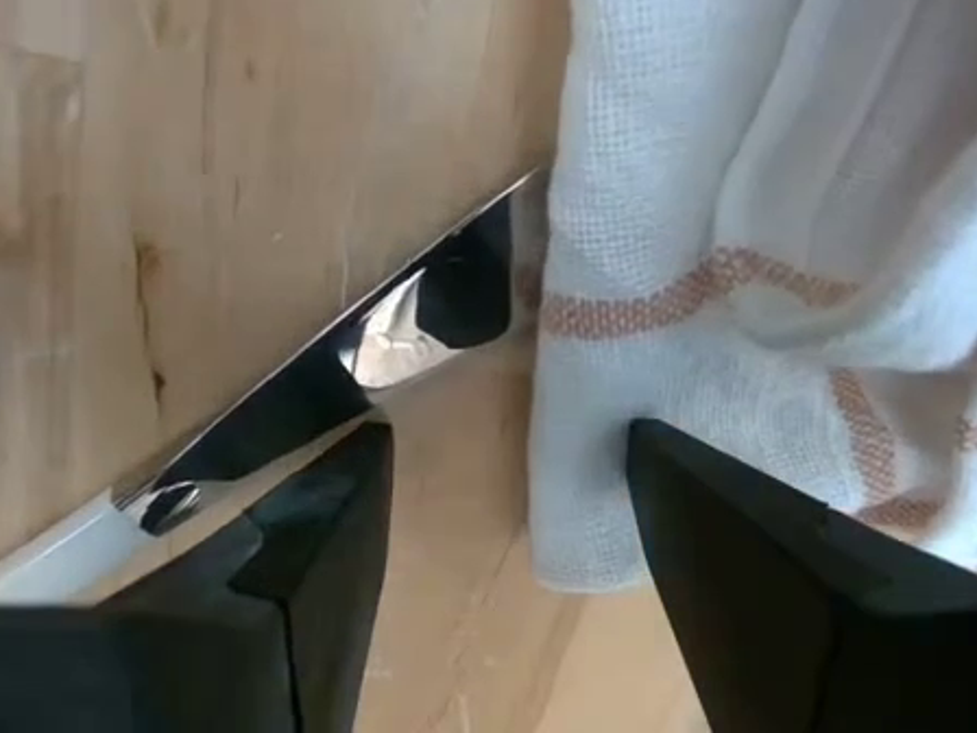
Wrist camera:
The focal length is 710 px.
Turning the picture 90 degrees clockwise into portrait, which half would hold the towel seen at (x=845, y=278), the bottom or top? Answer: Bottom
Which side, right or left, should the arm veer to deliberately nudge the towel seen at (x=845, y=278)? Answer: Right
